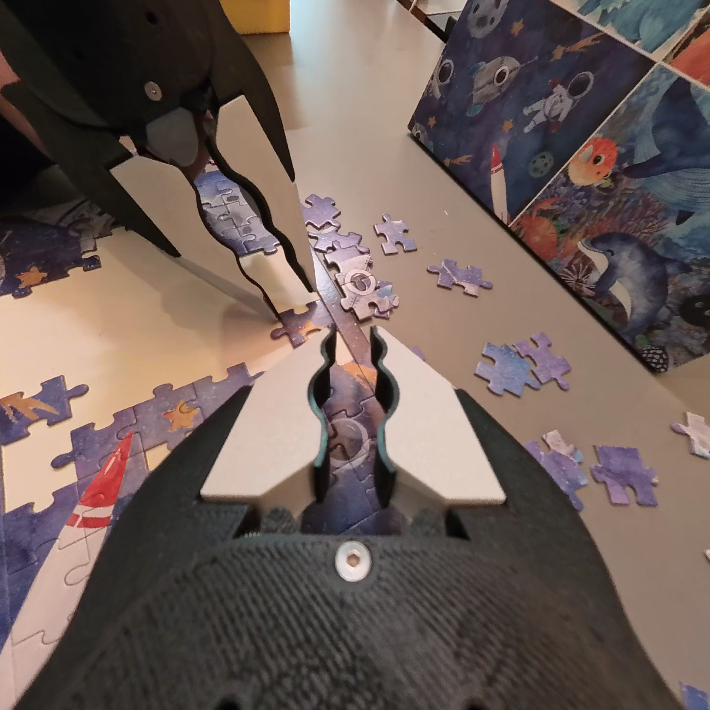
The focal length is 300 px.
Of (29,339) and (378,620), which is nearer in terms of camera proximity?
(378,620)

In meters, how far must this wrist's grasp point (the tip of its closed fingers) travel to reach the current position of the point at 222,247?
0.082

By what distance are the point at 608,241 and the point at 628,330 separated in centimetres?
6.4

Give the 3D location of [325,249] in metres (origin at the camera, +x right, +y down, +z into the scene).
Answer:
(-0.023, -0.081, 0.228)

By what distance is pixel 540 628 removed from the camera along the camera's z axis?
0.043 metres

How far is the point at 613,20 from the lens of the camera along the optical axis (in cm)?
18.0

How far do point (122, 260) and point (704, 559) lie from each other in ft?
1.291

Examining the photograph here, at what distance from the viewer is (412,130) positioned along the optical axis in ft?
0.967

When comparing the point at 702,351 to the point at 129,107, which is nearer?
the point at 129,107

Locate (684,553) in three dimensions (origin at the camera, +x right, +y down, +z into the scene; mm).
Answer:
(176, 106, 160)

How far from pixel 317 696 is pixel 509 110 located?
328 millimetres

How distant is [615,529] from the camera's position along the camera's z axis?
0.532 feet

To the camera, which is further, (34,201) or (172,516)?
(34,201)

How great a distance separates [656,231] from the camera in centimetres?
18.8

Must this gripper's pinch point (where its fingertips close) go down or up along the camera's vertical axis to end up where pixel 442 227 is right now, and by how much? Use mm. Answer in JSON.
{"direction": "up", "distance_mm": 93}

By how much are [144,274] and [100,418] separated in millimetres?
99

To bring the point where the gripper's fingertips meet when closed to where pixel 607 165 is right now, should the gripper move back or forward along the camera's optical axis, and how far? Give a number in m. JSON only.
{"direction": "forward", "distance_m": 0.045}

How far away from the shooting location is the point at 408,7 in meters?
0.445

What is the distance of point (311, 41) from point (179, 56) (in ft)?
1.180

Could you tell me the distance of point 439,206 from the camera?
10.28 inches

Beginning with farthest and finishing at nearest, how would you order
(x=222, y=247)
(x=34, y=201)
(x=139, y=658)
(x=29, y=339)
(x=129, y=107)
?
1. (x=34, y=201)
2. (x=29, y=339)
3. (x=222, y=247)
4. (x=129, y=107)
5. (x=139, y=658)

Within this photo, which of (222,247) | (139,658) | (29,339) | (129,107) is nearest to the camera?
(139,658)

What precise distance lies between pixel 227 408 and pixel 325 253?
6.70 inches

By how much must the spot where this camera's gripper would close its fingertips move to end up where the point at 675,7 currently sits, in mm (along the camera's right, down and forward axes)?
(175, -175, 10)

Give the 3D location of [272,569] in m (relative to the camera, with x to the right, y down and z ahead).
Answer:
(-0.014, 0.035, 0.049)

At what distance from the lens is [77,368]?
6.85 inches

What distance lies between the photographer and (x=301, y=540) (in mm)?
52
